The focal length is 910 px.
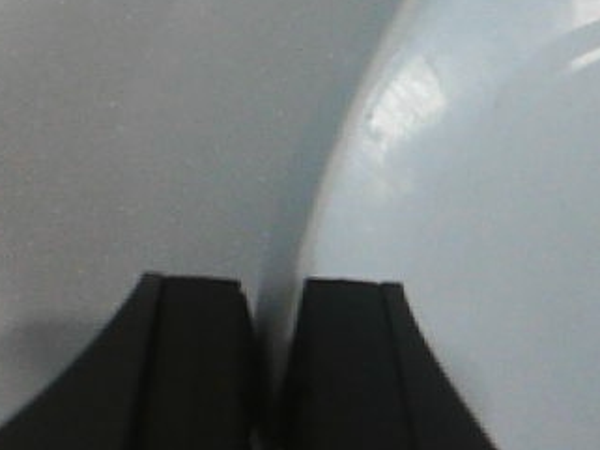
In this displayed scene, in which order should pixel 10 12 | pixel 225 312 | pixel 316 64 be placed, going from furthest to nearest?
1. pixel 316 64
2. pixel 10 12
3. pixel 225 312

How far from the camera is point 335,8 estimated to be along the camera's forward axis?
6.38 inches

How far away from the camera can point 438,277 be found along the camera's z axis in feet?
0.532

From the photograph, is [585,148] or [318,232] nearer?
[318,232]

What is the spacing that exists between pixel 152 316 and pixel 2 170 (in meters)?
0.058

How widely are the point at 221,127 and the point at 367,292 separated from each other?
5.7 cm

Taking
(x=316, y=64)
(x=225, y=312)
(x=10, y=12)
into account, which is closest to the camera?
(x=225, y=312)

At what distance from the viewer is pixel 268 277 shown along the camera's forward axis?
0.549 ft

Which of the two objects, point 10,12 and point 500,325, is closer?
point 10,12

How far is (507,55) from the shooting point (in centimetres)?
16.0

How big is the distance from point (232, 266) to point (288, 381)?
65 millimetres

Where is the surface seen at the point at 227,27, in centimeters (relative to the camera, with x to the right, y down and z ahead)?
(-1.3, -3.4, 15.6)

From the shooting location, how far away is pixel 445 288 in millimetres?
163

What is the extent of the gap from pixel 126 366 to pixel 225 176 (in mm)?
74

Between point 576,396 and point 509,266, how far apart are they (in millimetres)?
34

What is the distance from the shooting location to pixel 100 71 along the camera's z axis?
0.492 feet

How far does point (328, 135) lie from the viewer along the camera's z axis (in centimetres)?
16.7

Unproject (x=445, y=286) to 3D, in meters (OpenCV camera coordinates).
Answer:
(0.026, 0.011, 0.163)

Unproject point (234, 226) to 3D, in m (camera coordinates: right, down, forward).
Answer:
(-0.012, 0.000, 0.166)

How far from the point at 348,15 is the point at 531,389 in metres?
0.078

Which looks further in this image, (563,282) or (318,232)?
(563,282)

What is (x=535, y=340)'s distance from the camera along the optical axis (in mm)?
176

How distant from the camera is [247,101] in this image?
0.161 metres
